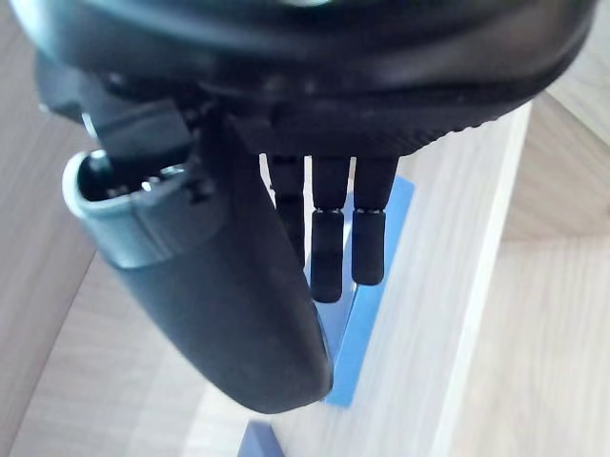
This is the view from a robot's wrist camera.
Looking at the spot at pixel (36, 380) and the spot at pixel (233, 360), the one further back is the spot at pixel (36, 380).
Along the camera's viewing axis, the spot at pixel (535, 44) is 1.8 inches out.
From where the picture was taken, the spot at pixel (348, 369) is about 13.3 inches away.
The nearer to the camera, of the spot at pixel (255, 400) and the spot at pixel (292, 166), is the spot at pixel (255, 400).
From the viewpoint of this photo, the spot at pixel (374, 115) is 2.2 inches away.
Measured in 3D, the distance from the spot at pixel (535, 44) to the spot at pixel (36, 380) is 25.4 inches.
